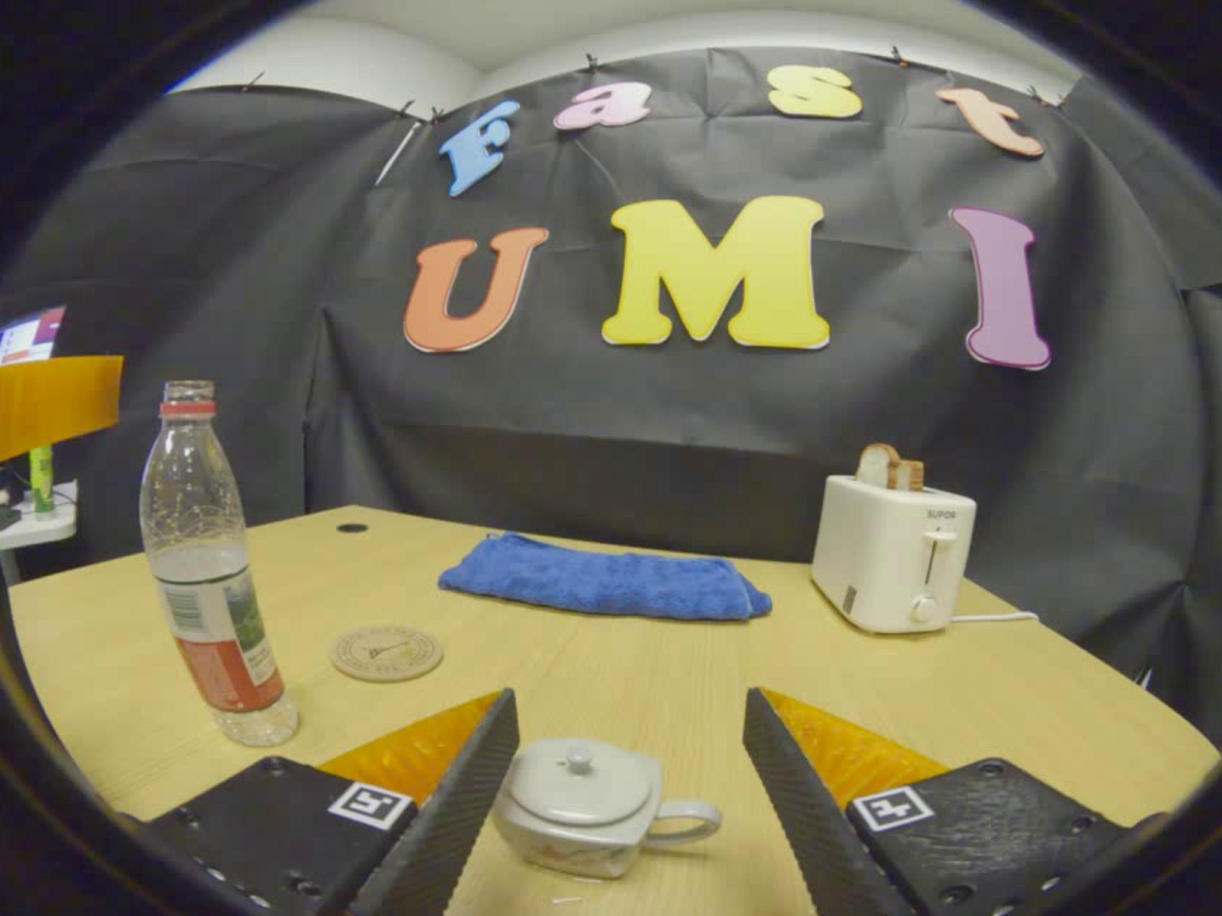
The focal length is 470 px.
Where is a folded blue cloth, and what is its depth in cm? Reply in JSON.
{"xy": [606, 582], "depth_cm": 50.5}
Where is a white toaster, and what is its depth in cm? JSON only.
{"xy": [893, 552], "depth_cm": 41.9}
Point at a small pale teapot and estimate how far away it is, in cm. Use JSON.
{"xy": [589, 811], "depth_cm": 12.3}
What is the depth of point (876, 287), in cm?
56.7
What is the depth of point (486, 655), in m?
0.350
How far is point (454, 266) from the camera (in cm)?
87.8
